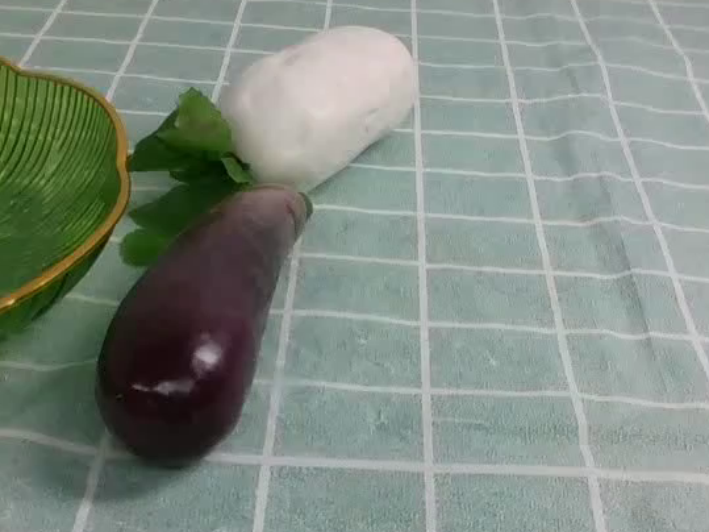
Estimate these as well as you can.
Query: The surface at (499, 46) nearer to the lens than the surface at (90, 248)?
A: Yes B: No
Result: B
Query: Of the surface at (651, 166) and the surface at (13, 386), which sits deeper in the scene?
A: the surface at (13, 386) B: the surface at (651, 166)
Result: B
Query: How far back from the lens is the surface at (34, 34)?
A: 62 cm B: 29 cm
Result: A
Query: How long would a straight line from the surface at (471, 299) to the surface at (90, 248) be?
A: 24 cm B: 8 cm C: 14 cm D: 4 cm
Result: C
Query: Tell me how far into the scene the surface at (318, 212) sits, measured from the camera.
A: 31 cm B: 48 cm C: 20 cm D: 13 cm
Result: B
